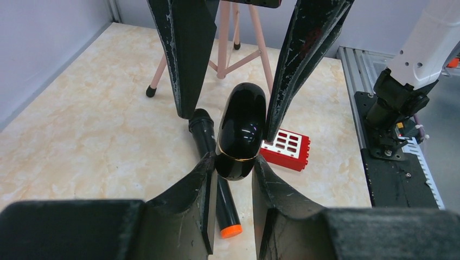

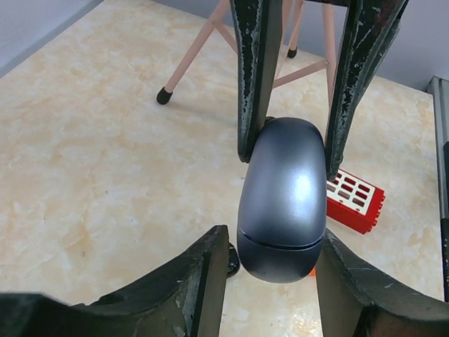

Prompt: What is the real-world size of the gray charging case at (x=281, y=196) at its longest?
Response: Around 5.7 centimetres, longest side.

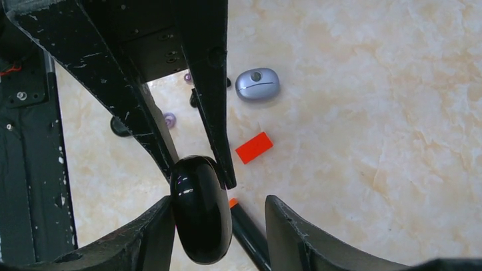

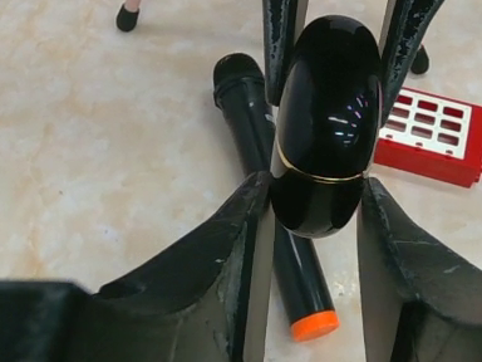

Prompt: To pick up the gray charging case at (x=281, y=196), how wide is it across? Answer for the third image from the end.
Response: 2.8 centimetres, roughly.

